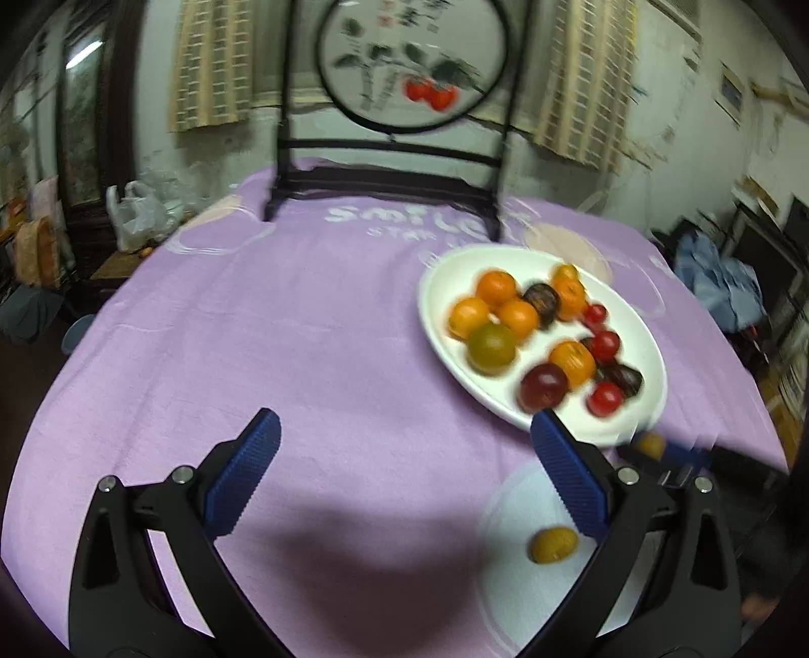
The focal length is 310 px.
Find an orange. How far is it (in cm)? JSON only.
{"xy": [470, 314], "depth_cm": 24.4}
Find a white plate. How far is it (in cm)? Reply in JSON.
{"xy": [453, 277], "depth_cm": 30.5}
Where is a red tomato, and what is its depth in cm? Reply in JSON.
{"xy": [605, 401], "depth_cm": 19.9}
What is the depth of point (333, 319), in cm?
26.8
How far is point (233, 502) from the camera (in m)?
0.07
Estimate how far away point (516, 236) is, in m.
0.45
